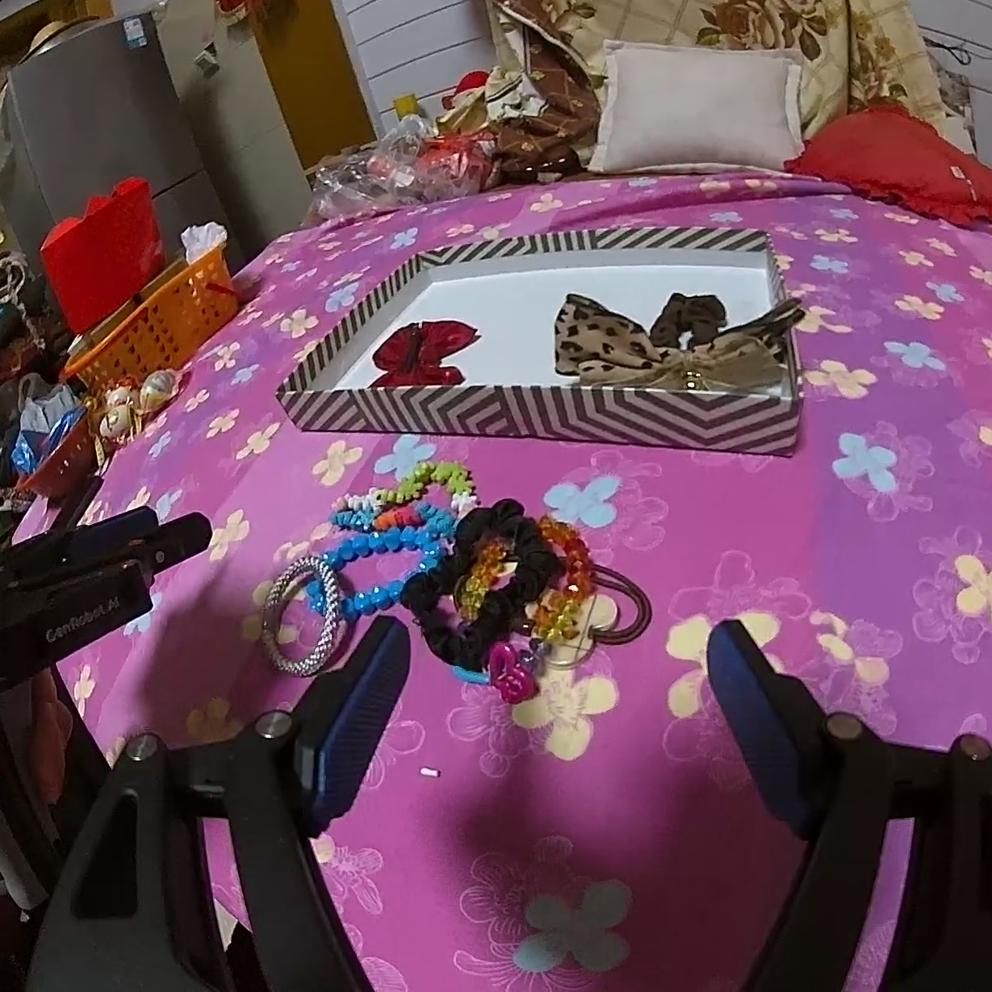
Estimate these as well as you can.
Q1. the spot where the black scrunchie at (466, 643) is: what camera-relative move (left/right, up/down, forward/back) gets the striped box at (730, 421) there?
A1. Left by 11.2 cm; down by 8.8 cm; back by 3.5 cm.

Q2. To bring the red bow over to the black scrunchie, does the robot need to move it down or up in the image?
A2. Down.

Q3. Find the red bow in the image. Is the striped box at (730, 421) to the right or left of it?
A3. Right.

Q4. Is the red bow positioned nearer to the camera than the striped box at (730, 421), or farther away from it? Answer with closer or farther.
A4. Farther.

